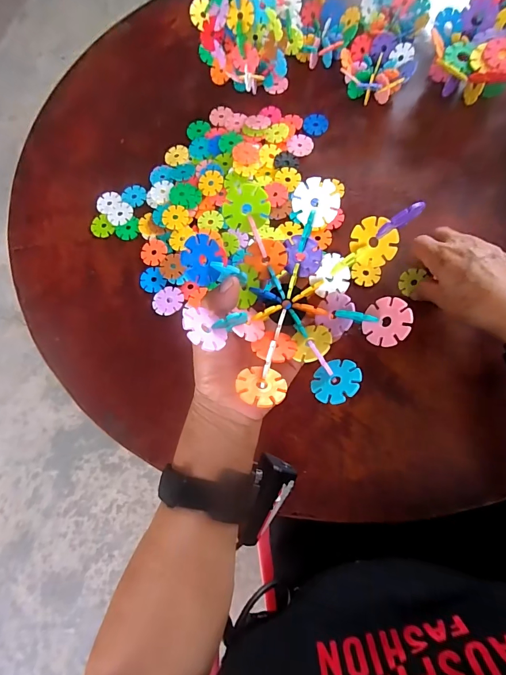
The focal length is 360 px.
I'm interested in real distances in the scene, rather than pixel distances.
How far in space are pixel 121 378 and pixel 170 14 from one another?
0.55 metres

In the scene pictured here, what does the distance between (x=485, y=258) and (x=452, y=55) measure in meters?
0.28

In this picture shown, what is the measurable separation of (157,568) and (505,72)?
585mm

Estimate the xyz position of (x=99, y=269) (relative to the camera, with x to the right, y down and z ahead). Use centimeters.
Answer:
(-18.4, -8.2, 42.6)

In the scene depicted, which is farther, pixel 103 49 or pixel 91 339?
pixel 103 49

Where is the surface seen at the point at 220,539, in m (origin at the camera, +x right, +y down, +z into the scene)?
(-0.023, 0.145, 0.256)

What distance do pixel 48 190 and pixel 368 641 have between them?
55.7 centimetres

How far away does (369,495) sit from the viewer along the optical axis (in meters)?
0.33

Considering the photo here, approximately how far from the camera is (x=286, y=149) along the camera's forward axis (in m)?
0.45

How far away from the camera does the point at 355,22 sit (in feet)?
1.50

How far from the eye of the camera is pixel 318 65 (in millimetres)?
482

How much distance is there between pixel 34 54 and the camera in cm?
123.6

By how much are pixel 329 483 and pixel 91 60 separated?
64.8 centimetres

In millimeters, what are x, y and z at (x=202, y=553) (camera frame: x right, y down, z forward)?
(-36, 152, 251)

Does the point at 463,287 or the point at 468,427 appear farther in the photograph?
the point at 468,427

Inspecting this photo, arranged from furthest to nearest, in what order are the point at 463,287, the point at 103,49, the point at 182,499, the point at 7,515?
the point at 7,515, the point at 103,49, the point at 463,287, the point at 182,499

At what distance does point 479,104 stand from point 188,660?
0.64 metres

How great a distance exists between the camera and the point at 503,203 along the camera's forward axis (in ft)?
1.34

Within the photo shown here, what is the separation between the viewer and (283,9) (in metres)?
0.41

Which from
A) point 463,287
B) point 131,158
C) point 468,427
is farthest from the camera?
point 131,158

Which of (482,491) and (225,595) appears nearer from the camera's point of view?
(225,595)

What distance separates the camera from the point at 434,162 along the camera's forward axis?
432mm

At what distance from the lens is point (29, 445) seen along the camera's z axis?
2.976ft
